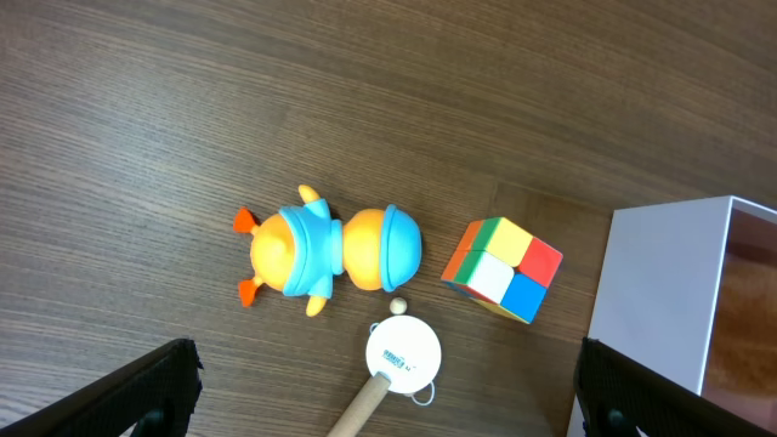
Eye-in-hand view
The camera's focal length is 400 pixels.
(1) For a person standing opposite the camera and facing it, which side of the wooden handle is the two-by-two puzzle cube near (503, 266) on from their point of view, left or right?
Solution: left
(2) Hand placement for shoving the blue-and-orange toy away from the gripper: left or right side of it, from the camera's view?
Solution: right
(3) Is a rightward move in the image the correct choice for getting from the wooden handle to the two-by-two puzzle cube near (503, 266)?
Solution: yes
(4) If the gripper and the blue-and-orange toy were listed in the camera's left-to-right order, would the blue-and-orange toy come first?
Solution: yes
